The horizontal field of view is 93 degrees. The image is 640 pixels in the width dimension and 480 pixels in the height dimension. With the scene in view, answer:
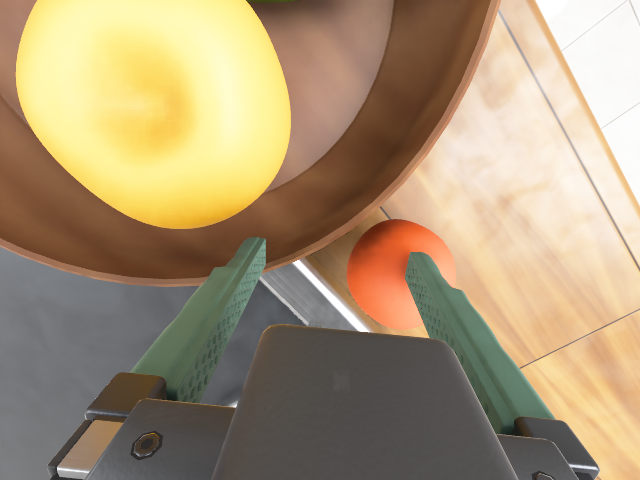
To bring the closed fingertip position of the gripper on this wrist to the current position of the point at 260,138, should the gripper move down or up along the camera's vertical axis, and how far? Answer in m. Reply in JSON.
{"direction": "up", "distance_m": 0.045}

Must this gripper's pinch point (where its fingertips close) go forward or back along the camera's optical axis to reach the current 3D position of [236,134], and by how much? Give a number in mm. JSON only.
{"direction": "back", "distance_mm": 70}

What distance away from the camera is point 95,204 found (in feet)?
0.682

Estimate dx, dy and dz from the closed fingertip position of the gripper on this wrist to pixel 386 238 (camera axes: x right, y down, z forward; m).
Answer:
(0.032, -0.011, 0.016)

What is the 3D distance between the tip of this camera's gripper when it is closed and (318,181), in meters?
0.070

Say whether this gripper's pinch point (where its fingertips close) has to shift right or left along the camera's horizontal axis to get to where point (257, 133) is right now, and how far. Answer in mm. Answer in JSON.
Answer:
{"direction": "left", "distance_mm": 30}

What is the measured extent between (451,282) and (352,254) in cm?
6.3

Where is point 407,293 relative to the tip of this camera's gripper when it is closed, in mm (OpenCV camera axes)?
(41, 20, 3)

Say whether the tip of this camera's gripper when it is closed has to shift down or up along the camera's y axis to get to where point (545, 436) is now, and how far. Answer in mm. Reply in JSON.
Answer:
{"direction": "down", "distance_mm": 34}

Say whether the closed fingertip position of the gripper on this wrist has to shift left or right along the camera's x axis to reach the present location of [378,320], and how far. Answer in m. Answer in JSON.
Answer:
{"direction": "right", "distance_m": 0.029}

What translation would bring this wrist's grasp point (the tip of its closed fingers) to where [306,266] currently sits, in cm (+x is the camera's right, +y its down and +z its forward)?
(-2.0, 1.2, 8.5)

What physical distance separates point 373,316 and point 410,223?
0.064 m

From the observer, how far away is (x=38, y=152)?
0.202 m

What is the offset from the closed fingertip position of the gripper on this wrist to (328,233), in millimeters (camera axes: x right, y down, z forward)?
(-4, -14, 7)

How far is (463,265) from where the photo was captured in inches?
10.72

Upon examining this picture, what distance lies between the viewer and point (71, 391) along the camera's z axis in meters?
0.354

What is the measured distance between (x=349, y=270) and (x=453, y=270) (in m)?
0.064

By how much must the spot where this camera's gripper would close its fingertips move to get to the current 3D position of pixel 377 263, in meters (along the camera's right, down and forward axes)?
(0.025, 0.004, 0.012)

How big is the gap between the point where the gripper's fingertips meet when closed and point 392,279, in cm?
3.6

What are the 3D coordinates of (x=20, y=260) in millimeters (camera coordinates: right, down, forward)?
(-287, 20, 289)
